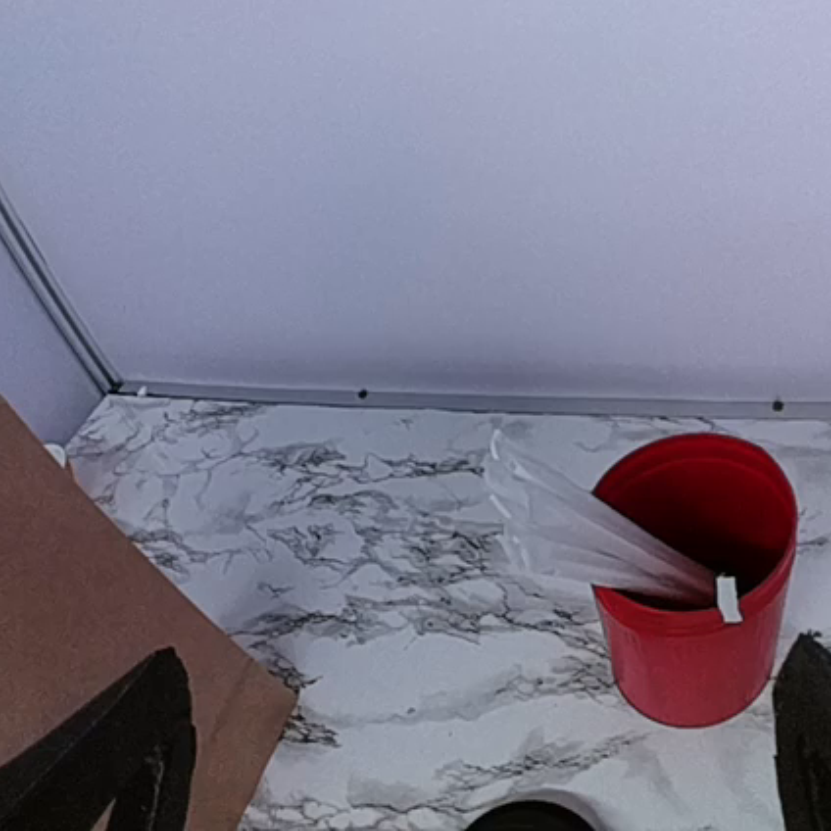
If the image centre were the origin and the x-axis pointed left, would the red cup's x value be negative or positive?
negative
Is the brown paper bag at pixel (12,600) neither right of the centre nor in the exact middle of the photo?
yes
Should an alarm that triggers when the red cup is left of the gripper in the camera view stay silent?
yes
